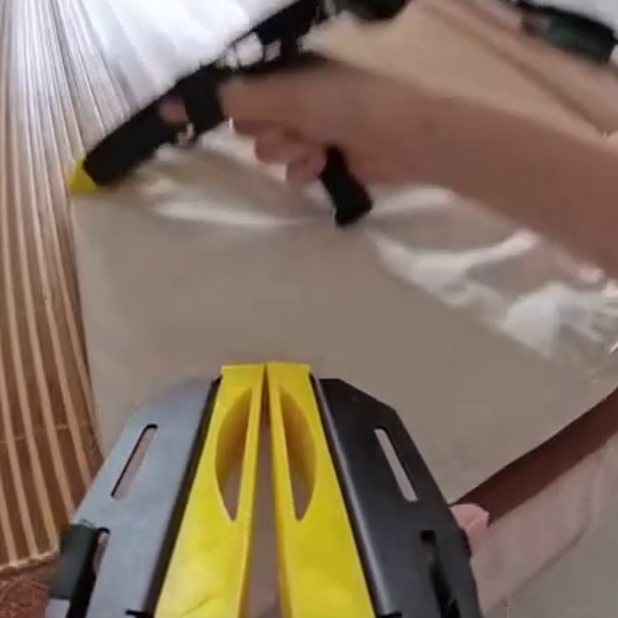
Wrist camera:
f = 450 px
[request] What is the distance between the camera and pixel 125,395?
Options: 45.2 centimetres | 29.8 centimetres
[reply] 29.8 centimetres
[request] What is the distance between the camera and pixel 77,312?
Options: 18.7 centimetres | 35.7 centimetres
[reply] 35.7 centimetres
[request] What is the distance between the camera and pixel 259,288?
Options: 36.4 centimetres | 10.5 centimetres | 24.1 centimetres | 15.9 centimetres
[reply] 36.4 centimetres
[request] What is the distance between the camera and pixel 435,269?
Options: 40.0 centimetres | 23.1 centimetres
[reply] 40.0 centimetres
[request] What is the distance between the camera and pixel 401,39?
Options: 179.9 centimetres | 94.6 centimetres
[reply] 94.6 centimetres
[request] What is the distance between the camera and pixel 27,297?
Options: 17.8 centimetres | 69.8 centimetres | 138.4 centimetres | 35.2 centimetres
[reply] 35.2 centimetres
